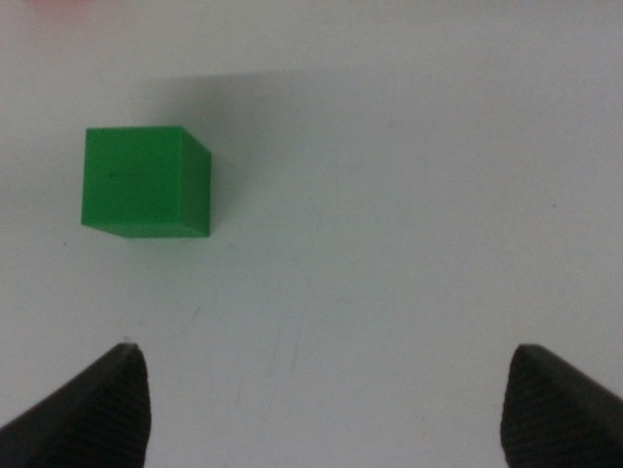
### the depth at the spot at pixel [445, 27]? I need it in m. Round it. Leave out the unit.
0.33

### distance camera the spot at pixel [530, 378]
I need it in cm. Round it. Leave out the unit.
11

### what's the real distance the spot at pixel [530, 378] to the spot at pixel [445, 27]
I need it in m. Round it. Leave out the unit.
0.27

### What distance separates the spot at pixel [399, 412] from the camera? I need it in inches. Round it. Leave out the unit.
12

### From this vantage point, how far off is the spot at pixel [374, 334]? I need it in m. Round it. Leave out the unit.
0.31

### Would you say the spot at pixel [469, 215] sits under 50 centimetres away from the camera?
Yes.

